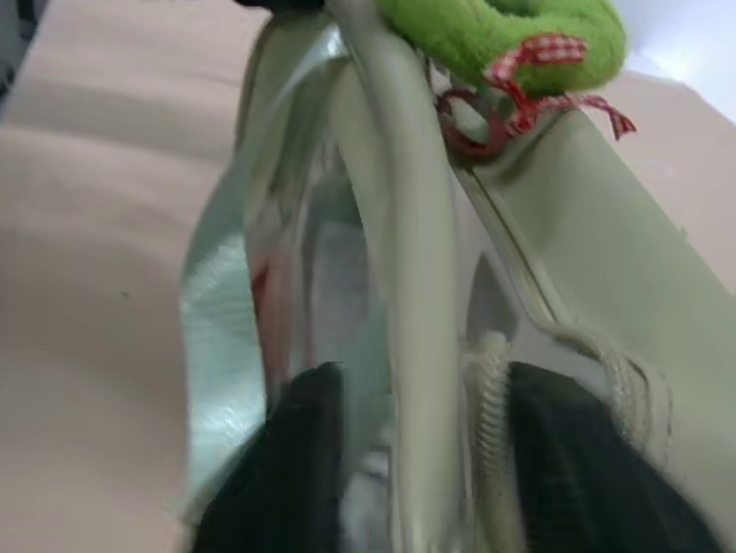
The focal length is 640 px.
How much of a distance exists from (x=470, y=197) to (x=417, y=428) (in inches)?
2.58

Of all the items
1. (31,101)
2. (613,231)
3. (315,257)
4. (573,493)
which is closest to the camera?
(573,493)

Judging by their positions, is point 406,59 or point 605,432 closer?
point 605,432

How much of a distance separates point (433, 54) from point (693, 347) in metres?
0.08

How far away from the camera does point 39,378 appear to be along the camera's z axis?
0.24m

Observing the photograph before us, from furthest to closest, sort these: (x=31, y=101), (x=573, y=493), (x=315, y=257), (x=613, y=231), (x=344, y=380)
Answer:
(x=31, y=101) > (x=315, y=257) > (x=613, y=231) > (x=344, y=380) > (x=573, y=493)

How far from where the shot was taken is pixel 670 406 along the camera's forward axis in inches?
3.69

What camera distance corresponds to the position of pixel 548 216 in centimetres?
13.0

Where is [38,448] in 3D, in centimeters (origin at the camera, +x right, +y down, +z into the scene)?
(-11.6, 6.0, 21.9)

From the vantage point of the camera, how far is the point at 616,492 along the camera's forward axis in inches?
2.62

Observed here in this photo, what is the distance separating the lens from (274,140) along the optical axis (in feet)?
0.62

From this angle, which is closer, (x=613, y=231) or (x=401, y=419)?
(x=401, y=419)

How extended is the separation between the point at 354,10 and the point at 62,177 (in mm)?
257

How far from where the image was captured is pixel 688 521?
0.06 meters

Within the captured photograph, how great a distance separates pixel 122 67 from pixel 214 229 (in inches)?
13.22

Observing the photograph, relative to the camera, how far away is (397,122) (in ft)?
0.41

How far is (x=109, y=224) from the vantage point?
0.33m

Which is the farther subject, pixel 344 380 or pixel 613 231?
pixel 613 231

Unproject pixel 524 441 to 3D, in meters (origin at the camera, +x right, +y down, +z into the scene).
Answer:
(0.020, 0.021, 0.081)

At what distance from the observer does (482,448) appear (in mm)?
85

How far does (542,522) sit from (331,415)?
0.095 feet

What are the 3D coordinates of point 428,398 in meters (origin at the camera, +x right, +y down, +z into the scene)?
(0.008, 0.017, 0.087)
